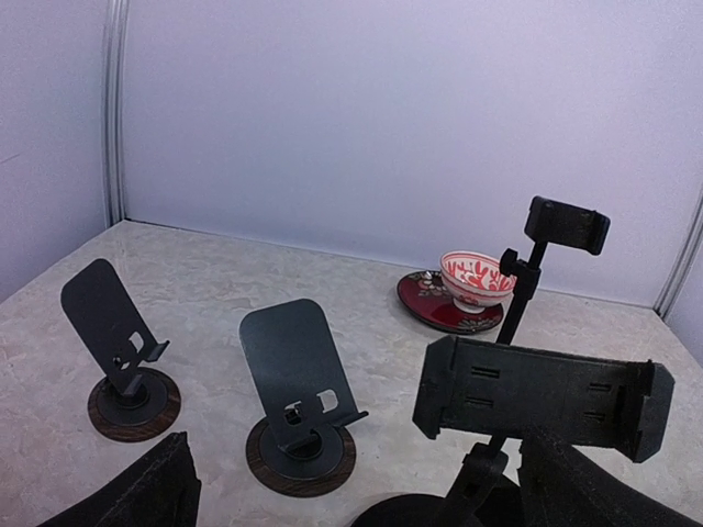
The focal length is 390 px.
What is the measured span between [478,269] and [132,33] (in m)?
0.74

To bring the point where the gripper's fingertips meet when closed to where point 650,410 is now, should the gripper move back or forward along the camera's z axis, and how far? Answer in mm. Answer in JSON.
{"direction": "back", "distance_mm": 17}

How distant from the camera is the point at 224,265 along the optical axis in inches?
22.79

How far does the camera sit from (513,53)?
52.3 cm

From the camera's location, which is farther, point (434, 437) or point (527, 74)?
point (527, 74)

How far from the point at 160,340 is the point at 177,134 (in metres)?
0.41

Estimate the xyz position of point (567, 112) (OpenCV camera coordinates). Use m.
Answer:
(0.362, -0.256, 0.552)

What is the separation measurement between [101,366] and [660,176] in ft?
2.89

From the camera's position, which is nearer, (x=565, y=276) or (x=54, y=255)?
(x=54, y=255)

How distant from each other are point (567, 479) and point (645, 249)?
79.4 cm

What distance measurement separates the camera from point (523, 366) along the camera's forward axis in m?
0.10

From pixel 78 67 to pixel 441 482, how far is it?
783 mm

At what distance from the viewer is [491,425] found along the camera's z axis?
10.0cm

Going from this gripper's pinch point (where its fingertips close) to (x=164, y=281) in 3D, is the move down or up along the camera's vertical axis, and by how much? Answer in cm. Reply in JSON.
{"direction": "up", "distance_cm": 2.6}

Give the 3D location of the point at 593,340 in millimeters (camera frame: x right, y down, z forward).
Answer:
(376, 120, 518)

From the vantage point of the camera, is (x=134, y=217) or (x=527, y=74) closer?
(x=527, y=74)

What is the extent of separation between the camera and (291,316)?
275mm

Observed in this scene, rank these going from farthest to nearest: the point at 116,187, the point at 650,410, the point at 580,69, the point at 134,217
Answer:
1. the point at 134,217
2. the point at 116,187
3. the point at 580,69
4. the point at 650,410

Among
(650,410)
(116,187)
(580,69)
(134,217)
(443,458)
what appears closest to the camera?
(650,410)

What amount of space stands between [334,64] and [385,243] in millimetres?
319

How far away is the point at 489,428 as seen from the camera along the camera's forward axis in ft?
0.33

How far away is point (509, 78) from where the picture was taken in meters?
0.54

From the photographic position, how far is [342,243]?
695mm

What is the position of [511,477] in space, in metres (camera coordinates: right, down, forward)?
(0.145, 0.195, 0.297)

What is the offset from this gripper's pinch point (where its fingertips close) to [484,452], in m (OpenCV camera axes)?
(0.055, 0.029, 0.051)

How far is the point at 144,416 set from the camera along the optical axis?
29.3 cm

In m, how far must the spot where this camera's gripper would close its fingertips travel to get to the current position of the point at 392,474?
0.24
